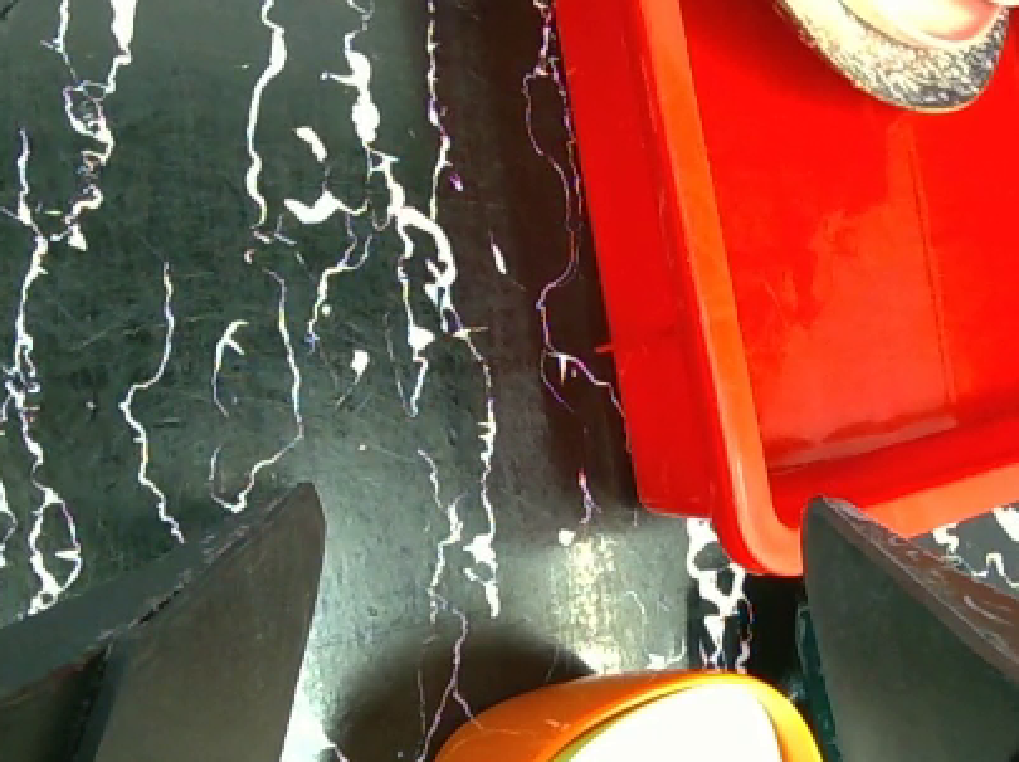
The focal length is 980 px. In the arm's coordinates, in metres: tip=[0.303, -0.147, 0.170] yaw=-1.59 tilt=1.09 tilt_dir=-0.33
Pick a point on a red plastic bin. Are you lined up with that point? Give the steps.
Red plastic bin: at (932, 320)
Spot straight below the gripper: (294, 521)
Error right in the picture ≈ 0.267 m
Error up in the picture ≈ 0.089 m
Picture right, in the arm's axes = (cos(yaw), sin(yaw)) = (cos(-1.59), sin(-1.59)) = (-0.019, -1.000)
Picture up, in the arm's axes = (-sin(yaw), cos(yaw)) = (1.000, -0.019)
Move = error right · picture right + error up · picture up = 0.267 · (-0.019, -1.000) + 0.089 · (1.000, -0.019) = (0.084, -0.269) m
New position = tip + move = (0.303, -0.147) + (0.084, -0.269) = (0.387, -0.416) m
Distance to move = √(0.084² + (-0.269)²) = 0.282 m
Lined up (within 0.02 m)? 0.282 ≥ 0.02, so no
